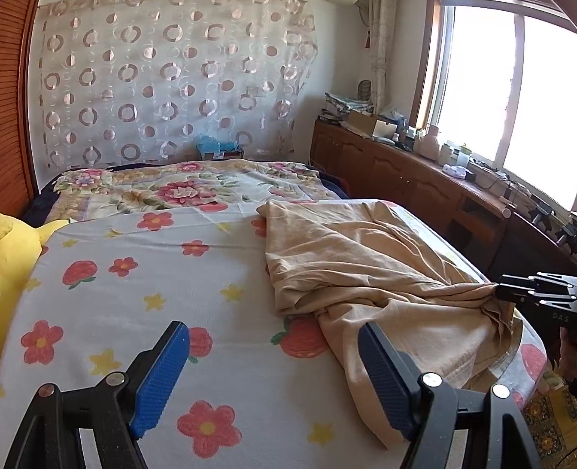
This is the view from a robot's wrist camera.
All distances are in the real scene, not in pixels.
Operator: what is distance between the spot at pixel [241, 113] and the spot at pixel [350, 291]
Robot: Roughly 200.3 centimetres
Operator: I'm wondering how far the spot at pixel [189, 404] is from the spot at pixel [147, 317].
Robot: Roughly 9.4 centimetres
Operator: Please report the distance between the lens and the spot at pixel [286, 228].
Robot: Roughly 34.7 centimetres
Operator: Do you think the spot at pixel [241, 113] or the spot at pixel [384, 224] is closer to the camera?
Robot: The spot at pixel [384, 224]
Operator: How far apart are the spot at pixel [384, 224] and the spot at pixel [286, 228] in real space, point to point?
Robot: Roughly 17.2 centimetres
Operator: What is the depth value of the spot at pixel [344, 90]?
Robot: Roughly 214.9 centimetres
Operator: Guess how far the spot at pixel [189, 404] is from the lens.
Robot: Roughly 14.7 centimetres
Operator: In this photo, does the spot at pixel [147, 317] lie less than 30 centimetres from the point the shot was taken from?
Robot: Yep
